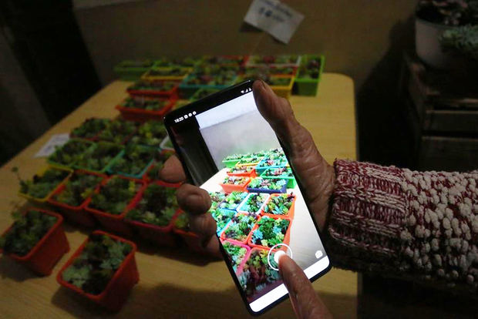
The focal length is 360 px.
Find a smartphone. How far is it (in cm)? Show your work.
Position in the image: (247, 192)
Edge pixels: (206, 97), (287, 296)
Size in pixels = sqrt((287 - 206)^2 + (296 - 97)^2) = 215 px
Physical size ≈ 16.9 cm
Depth = focal length * physical size / size in pixels = 360 * 16.9 / 215 = 28.3 cm
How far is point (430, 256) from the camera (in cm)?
25.4
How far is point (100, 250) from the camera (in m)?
0.34
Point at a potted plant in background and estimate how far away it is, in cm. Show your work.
Position in the image: (102, 270)
Edge pixels: (58, 283), (135, 260)
Size in pixels = sqrt((135 - 58)^2 + (283 - 260)^2) = 80 px
Physical size ≈ 7.3 cm
Depth = focal length * physical size / size in pixels = 360 * 7.3 / 80 = 32.9 cm
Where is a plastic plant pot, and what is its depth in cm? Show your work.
Position in the image: (116, 282)
Edge pixels: (59, 283), (139, 274)
Size in pixels = sqrt((139 - 59)^2 + (283 - 274)^2) = 81 px
Physical size ≈ 7.2 cm
Depth = focal length * physical size / size in pixels = 360 * 7.2 / 81 = 32.0 cm
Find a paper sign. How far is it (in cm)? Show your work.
Position in the image: (52, 145)
Edge pixels: (34, 156), (68, 133)
Size in pixels = sqrt((68 - 34)^2 + (156 - 133)^2) = 41 px
Physical size ≈ 6.2 cm
Depth = focal length * physical size / size in pixels = 360 * 6.2 / 41 = 54.4 cm
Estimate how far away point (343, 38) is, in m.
0.57
